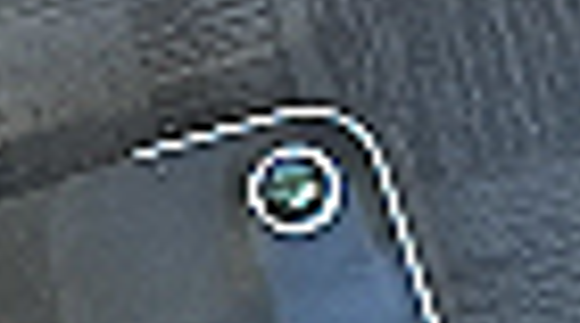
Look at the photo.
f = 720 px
> Using depth, how far is point column 136, row 227 from point column 310, row 28? Measure in millimeters. Roughly is fine. Reply in plain English.
Roughly 361 mm.
> Based on this photo, what's the distance between point column 20, row 236 and point column 20, row 153? Measure in millimeters. Roughly is fine. Reply in plain English.
Somewhere around 273 mm.
> what is distance of point column 20, row 153 to the camera
Measure in millimeters. Roughly is fine. Reply in plain English.
768 mm or so.
